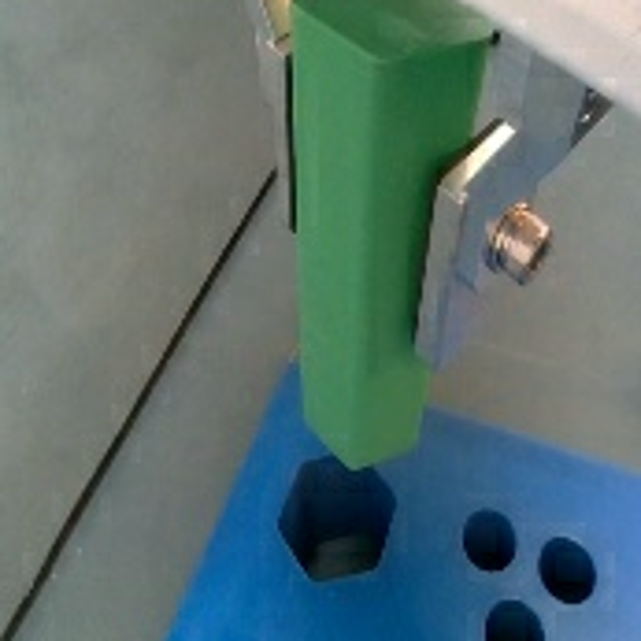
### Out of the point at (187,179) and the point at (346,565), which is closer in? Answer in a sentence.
Measured from the camera, the closer of the point at (187,179) and the point at (346,565) is the point at (346,565).

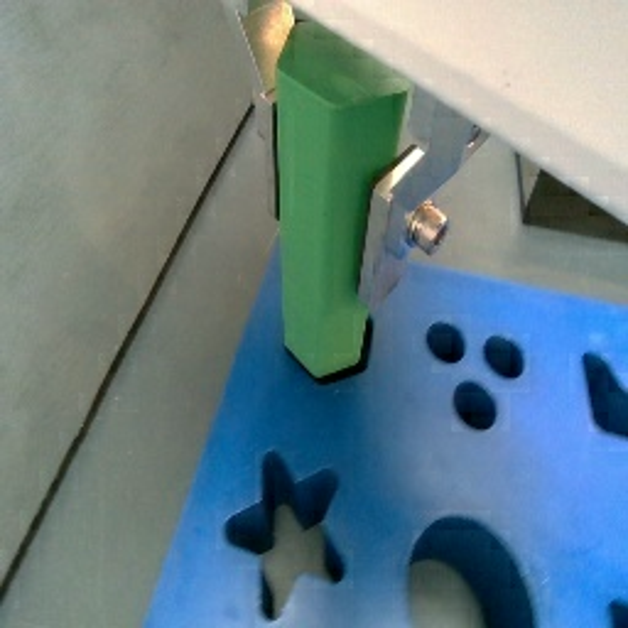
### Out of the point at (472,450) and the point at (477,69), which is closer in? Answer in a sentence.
Measured from the camera, the closer of the point at (472,450) and the point at (477,69) is the point at (477,69).

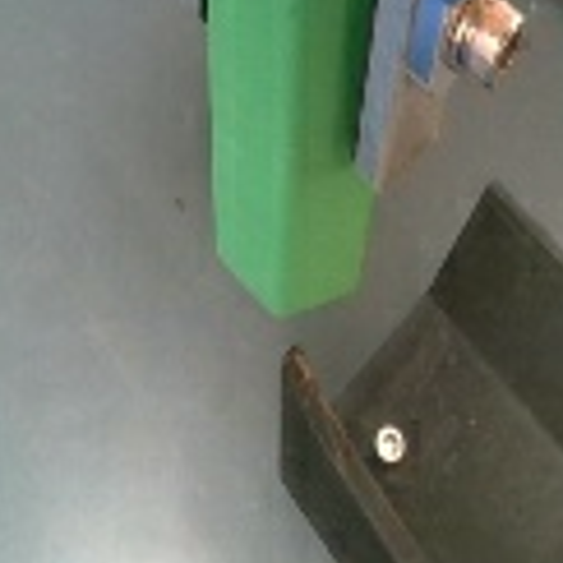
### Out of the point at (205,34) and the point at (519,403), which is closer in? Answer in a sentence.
Measured from the camera, the closer of the point at (205,34) and the point at (519,403) is the point at (519,403).

